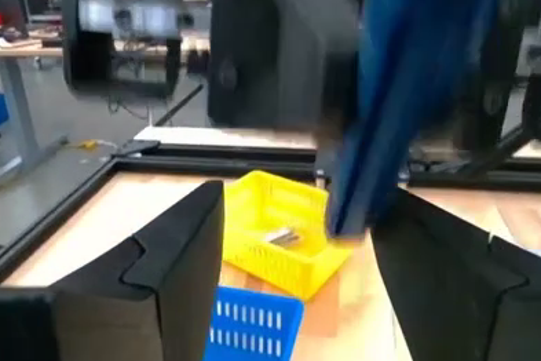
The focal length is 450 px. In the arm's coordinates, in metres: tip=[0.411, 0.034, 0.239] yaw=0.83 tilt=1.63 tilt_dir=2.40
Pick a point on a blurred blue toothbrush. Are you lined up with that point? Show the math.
Blurred blue toothbrush: pixel (412, 54)
Where the gripper would land if lowered straight down: (299, 204)
Gap right in the picture ≈ 0.010 m
Gap up in the picture ≈ -0.046 m, after correcting for the viewing angle (in raw pixels, the point is above the landing spot)
Picture right, in the arm's axes = (cos(yaw), sin(yaw)) = (cos(0.83), sin(0.83)) = (0.675, 0.738)
Picture up, in the arm's axes = (-sin(yaw), cos(yaw)) = (-0.738, 0.675)
Move = gap right × picture right + gap up × picture up = 0.010 × (0.675, 0.738) + (-0.046) × (-0.738, 0.675) = (0.041, -0.024) m
Target = tip + move = (0.411, 0.034) + (0.041, -0.024) = (0.452, 0.010) m
Distance to move = √(0.041² + (-0.024)²) = 0.048 m
Lined up (within 0.02 m)? 0.048 ≥ 0.02, so no
